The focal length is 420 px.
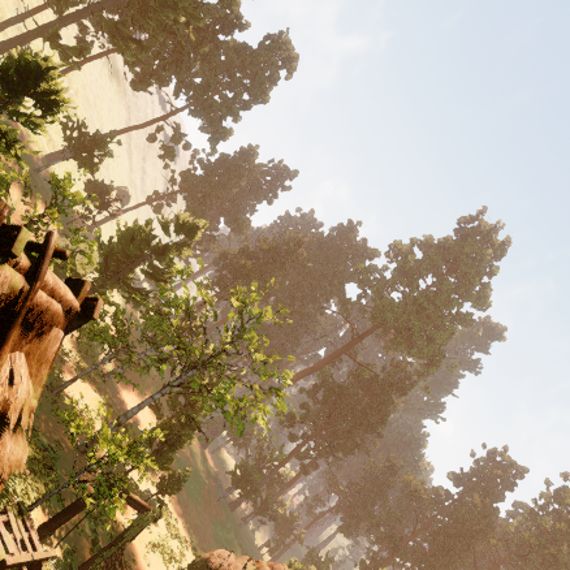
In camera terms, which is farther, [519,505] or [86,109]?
[519,505]

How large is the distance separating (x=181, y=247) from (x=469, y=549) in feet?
185

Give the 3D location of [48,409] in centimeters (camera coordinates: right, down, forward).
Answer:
(-1307, 682, 2301)

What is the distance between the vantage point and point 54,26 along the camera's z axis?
29.3 m

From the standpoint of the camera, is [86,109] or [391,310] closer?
[391,310]

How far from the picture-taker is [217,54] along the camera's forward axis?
145 ft

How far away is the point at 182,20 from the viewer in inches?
1258

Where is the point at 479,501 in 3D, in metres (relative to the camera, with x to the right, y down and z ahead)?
(26.41, 29.33, 58.52)

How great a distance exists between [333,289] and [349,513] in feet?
106

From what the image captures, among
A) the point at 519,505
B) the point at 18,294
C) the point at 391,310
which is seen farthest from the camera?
the point at 519,505

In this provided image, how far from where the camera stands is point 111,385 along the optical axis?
38198 millimetres

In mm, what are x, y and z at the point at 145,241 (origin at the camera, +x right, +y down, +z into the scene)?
(-10847, -3441, 31869)

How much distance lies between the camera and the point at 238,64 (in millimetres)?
45049

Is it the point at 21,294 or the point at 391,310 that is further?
the point at 391,310

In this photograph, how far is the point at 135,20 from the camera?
35072mm

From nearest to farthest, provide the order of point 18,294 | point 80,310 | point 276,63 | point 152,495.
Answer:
point 18,294 → point 80,310 → point 152,495 → point 276,63

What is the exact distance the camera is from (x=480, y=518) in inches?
2330

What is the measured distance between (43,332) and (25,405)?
3.04 ft

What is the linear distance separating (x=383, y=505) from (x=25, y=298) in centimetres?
6901

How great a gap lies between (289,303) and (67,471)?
142 ft

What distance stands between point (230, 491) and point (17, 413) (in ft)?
153

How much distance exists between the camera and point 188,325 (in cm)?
3808

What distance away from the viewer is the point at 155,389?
48.3 meters
